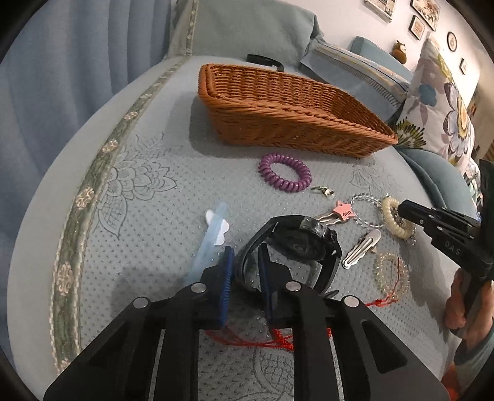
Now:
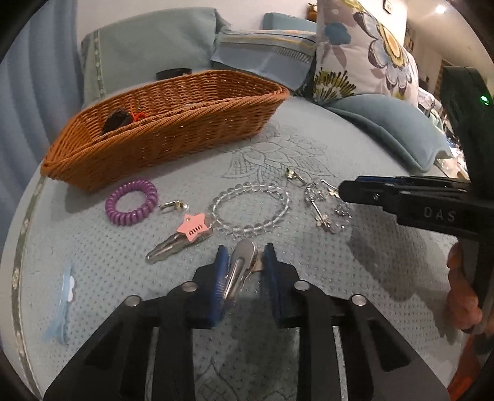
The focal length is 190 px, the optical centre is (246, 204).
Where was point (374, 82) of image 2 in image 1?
[439, 145]
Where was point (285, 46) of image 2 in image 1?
[379, 82]
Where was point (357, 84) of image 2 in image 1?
[427, 142]
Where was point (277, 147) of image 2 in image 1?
[377, 175]
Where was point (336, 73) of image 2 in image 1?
[416, 127]
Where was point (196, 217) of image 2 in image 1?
[346, 205]
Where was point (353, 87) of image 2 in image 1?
[424, 143]
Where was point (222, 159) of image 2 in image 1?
[346, 168]
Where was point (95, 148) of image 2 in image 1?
[288, 117]
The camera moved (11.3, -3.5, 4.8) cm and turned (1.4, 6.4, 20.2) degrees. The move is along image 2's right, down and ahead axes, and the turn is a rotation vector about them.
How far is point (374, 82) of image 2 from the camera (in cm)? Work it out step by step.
In image 1: (439, 145)
Lens distortion: too large to triangulate
Estimated depth ≈ 32.8 cm
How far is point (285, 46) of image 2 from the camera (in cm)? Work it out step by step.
In image 1: (379, 82)
Lens distortion: too large to triangulate
Estimated depth ≈ 43.3 cm
